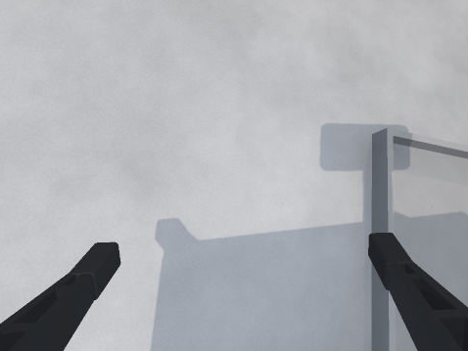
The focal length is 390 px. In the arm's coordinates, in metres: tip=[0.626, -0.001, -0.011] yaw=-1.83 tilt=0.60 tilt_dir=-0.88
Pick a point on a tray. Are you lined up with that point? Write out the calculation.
Tray: at (457, 243)
Where the gripper would land if lowered vertically: (207, 248)
Error right in the picture ≈ 0.155 m
Error up in the picture ≈ -0.003 m
Picture right, in the arm's axes = (cos(yaw), sin(yaw)) = (cos(-1.83), sin(-1.83)) = (-0.256, -0.967)
Picture up, in the arm's axes = (-sin(yaw), cos(yaw)) = (0.967, -0.256)
Move = error right * picture right + error up * picture up = 0.155 * (-0.256, -0.967) + (-0.003) * (0.967, -0.256) = (-0.043, -0.149) m
New position = tip + move = (0.626, -0.001) + (-0.043, -0.149) = (0.583, -0.150) m
Length of the move = sqrt((-0.043)^2 + (-0.149)^2) = 0.155 m
Lined up (within 0.02 m)? 0.155 >= 0.02, so no
